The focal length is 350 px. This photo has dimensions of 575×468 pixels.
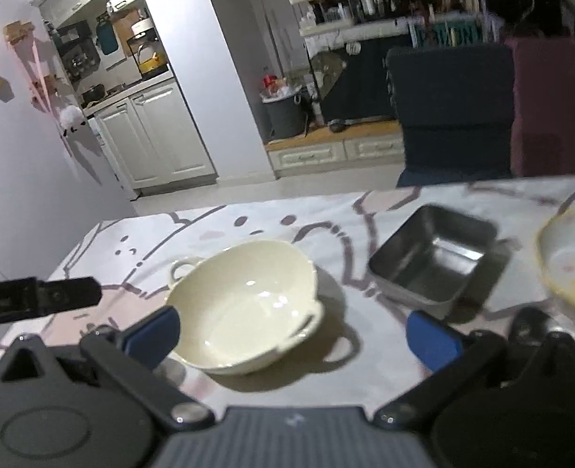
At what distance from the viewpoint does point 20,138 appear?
2.680 ft

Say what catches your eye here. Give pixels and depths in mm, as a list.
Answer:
- square steel container (433, 257): 402 mm
- dark round bowl (529, 328): 258 mm
- cream two-handled bowl (245, 304): 440 mm

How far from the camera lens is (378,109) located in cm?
196.0

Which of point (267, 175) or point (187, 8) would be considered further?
point (267, 175)

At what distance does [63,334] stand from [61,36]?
293.0cm

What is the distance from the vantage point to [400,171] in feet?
6.58

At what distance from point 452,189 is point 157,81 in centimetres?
222.8

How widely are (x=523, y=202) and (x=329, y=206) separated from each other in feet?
0.99

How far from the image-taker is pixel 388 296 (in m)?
0.38

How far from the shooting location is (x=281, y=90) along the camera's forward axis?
205.2cm

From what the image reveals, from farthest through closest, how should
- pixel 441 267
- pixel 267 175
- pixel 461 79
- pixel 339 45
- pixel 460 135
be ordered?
pixel 267 175 → pixel 339 45 → pixel 460 135 → pixel 461 79 → pixel 441 267

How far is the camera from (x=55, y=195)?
0.95 metres

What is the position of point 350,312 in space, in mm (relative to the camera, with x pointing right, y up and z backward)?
(69, -87, -379)

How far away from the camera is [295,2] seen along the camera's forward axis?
168.8 centimetres

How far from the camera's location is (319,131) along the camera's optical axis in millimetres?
2136

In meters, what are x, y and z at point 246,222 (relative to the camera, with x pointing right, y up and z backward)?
(-0.069, 0.019, -0.593)

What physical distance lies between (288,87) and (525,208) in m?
1.90

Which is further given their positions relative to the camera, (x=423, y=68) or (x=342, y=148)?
(x=342, y=148)
